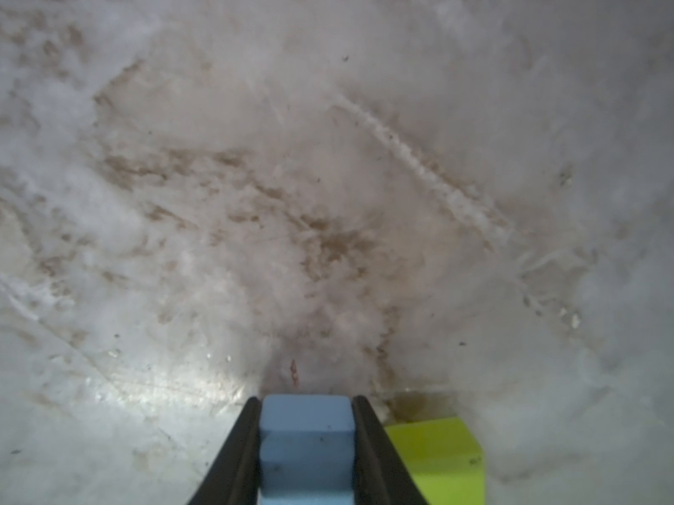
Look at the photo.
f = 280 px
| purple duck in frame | NO. |
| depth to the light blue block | 3 inches. |
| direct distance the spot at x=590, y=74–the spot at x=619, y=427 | 5 inches. |
